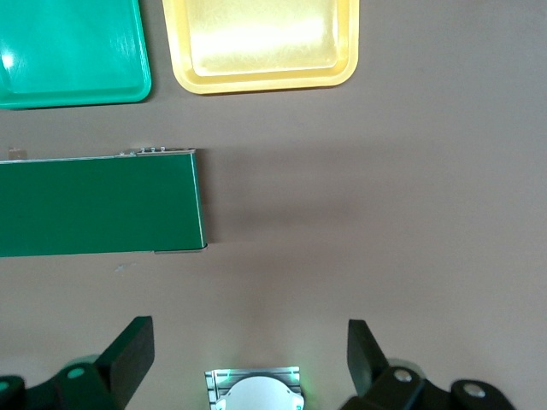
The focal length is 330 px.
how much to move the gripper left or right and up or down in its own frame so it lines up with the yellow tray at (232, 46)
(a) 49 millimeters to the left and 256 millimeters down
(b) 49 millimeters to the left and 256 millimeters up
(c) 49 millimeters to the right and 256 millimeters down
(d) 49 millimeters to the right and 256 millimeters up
b
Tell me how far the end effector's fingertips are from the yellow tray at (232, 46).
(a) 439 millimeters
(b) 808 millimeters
a
